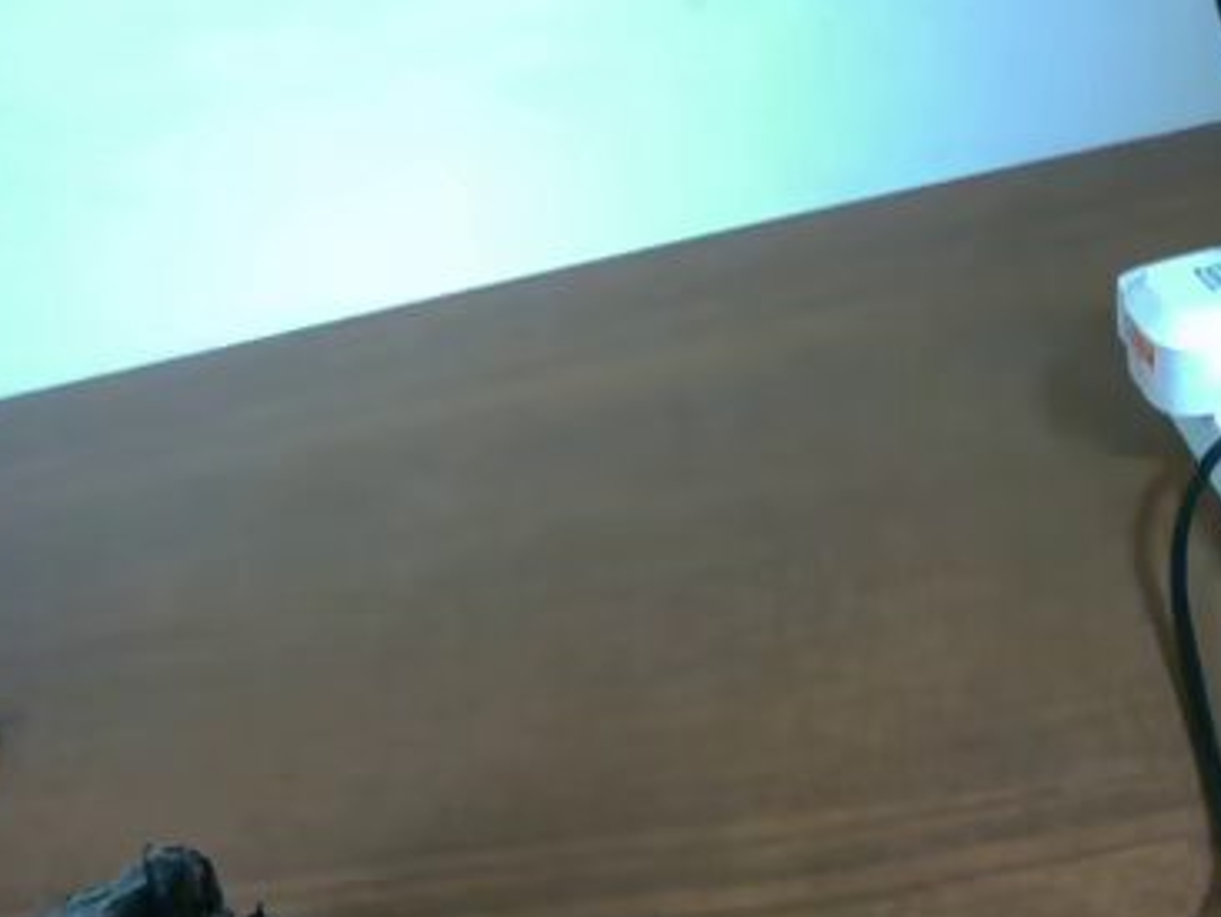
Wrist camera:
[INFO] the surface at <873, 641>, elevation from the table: 0 mm
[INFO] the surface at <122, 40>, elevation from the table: 163 mm
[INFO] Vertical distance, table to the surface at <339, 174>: 78 mm
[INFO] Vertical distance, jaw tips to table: 139 mm
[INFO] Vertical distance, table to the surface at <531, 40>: 118 mm
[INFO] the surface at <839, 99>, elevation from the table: 56 mm
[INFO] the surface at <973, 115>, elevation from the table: 32 mm
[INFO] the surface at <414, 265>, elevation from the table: 21 mm
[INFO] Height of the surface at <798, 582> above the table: 0 mm
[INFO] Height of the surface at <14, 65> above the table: 164 mm
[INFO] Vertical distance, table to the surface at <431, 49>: 125 mm
